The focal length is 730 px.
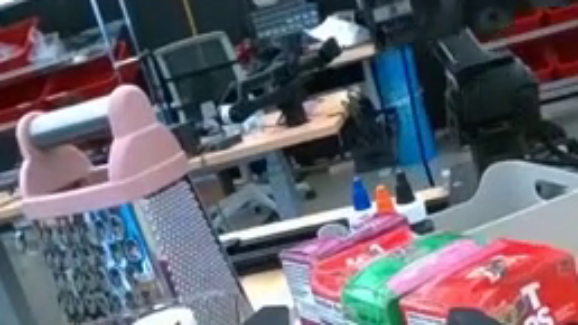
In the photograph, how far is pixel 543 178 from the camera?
0.603 meters

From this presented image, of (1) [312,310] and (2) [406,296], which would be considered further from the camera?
(1) [312,310]

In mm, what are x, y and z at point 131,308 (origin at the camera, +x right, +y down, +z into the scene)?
(-107, 99, 488)

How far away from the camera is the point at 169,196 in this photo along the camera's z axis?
1.621 feet

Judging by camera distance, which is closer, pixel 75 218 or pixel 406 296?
pixel 406 296

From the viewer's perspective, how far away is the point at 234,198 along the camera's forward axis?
3999mm

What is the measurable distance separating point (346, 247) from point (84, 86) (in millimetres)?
4755

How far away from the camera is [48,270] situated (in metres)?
0.526

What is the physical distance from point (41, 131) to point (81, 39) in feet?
14.899

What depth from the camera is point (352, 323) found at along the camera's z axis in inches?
13.82

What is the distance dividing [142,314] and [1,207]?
2089 millimetres

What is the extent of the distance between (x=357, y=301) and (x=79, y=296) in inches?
9.82

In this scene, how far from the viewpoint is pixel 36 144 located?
20.76 inches

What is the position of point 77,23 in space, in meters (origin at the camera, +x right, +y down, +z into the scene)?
(-1.377, -0.894, 4.834)

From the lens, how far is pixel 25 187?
0.520 metres

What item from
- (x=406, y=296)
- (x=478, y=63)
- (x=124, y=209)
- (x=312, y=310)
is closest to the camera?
(x=406, y=296)

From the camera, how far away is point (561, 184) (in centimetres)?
58.0

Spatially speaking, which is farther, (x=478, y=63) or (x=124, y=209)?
(x=478, y=63)

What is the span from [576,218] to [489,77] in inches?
8.51

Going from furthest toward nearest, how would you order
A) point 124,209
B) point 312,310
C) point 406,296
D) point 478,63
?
point 478,63 → point 124,209 → point 312,310 → point 406,296

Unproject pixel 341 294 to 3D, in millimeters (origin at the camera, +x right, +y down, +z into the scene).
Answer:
(26, 66, 358)

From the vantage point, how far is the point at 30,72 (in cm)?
496.0

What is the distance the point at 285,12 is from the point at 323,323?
4.022 meters
